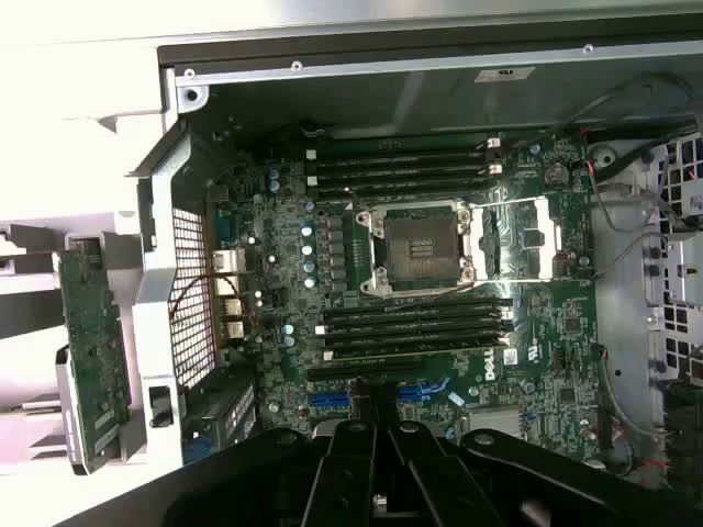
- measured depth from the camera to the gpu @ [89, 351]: 0.303 m
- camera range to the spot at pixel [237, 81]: 0.199 m
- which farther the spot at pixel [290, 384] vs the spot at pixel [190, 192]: The spot at pixel [290, 384]
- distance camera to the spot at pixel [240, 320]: 0.338 m
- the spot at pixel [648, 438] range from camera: 0.363 m
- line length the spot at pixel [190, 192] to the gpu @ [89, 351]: 0.141 m
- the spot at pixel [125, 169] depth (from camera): 0.203 m
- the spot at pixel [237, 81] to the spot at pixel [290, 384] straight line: 0.239 m
